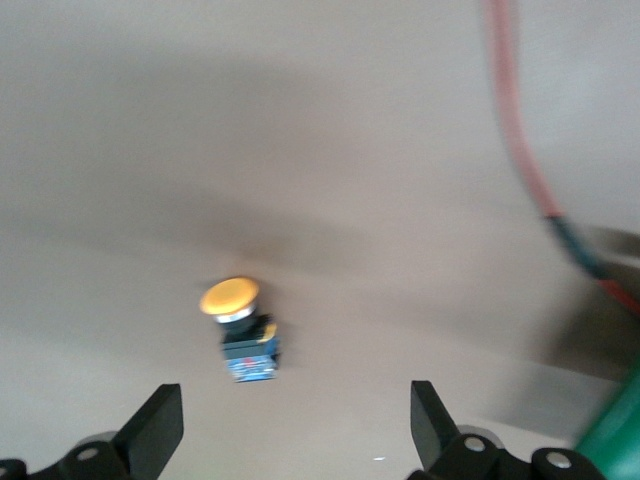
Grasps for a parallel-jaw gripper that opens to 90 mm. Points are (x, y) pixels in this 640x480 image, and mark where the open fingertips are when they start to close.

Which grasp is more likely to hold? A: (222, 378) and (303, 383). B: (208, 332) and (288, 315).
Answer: B

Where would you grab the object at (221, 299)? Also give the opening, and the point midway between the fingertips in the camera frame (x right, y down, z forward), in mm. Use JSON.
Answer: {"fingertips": [[214, 329], [283, 320]], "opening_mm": 58, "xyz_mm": [-59, 63, 304]}

